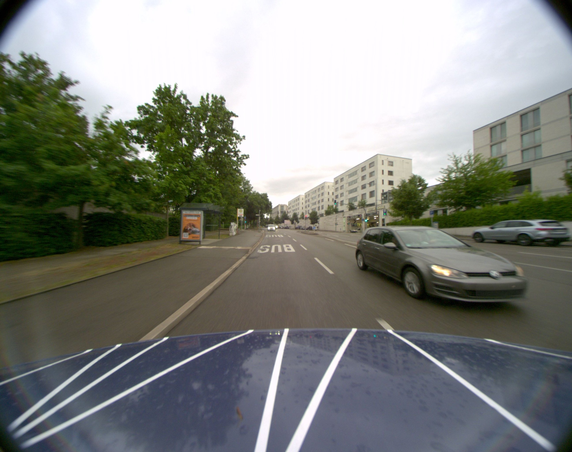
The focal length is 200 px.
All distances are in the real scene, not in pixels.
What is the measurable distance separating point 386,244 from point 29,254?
12546 millimetres

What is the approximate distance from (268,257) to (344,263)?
4142mm

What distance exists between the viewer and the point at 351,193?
70.7 metres

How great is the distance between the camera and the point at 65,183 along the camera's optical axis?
326 inches

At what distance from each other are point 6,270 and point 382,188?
64.7 metres

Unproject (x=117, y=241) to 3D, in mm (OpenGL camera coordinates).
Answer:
(-9331, -702, -11063)

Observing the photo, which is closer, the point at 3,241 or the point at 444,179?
the point at 3,241

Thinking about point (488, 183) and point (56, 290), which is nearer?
point (56, 290)

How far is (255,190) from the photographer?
75.1 m

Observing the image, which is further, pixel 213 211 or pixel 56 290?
pixel 213 211

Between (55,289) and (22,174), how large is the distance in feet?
16.7

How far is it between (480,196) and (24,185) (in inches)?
1446

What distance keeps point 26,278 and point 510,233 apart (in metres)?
22.9

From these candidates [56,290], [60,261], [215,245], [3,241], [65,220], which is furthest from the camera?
[215,245]

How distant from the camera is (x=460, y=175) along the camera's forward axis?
85.3ft

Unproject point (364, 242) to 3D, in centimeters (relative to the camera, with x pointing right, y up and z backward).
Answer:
(273, -49, -708)

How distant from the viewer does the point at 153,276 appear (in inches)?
248

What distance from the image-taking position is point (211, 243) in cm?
1550

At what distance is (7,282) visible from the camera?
5.08m

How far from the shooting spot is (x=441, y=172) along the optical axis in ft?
89.7

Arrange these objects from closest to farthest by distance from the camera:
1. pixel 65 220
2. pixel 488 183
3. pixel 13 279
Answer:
pixel 13 279
pixel 65 220
pixel 488 183

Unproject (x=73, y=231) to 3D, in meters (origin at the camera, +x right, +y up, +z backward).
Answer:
(-9.16, -0.13, -8.61)

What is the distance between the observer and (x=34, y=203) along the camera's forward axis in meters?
8.57
